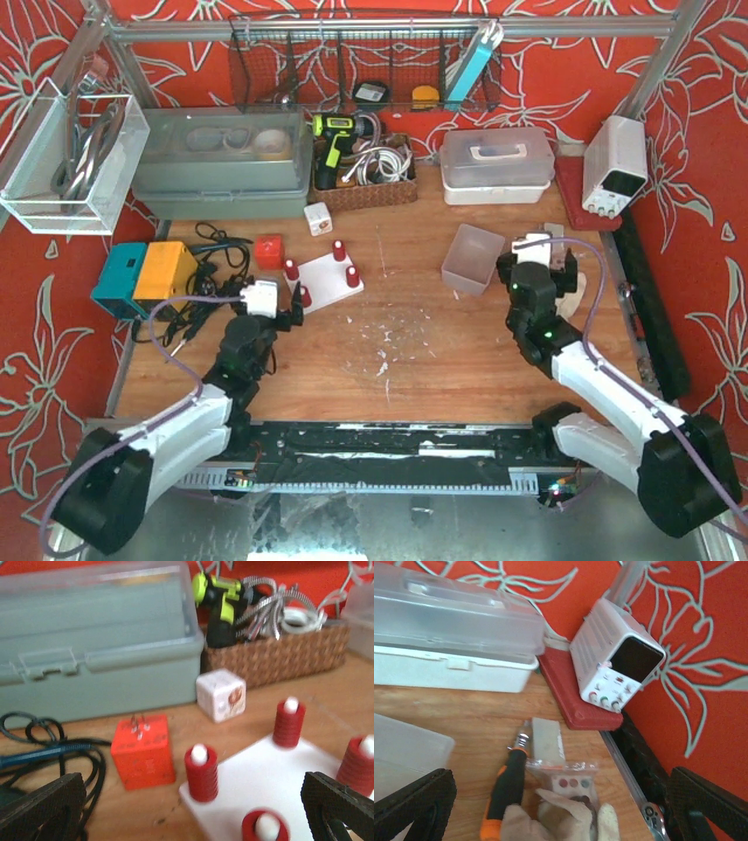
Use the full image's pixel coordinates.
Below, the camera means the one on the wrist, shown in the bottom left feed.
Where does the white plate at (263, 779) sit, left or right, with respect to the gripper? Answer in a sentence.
To bring the tool in line with the white plate at (263, 779), nudge it right.
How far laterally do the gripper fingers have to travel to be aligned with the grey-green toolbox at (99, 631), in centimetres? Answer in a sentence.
The side-to-side move that centers the gripper on the grey-green toolbox at (99, 631) is 12.7 centimetres to the left.
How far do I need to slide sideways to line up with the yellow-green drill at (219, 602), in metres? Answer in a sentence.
Taken left-right from the claw, the yellow-green drill at (219, 602) is located 0.048 metres to the right.
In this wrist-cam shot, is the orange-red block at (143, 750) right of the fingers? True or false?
False
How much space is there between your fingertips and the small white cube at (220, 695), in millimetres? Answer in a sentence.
Measured at the fingertips, my distance to the small white cube at (220, 695) is 230 millimetres.
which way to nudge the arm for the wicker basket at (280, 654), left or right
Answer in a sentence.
In this image, the wicker basket at (280, 654) sits on the gripper's right.
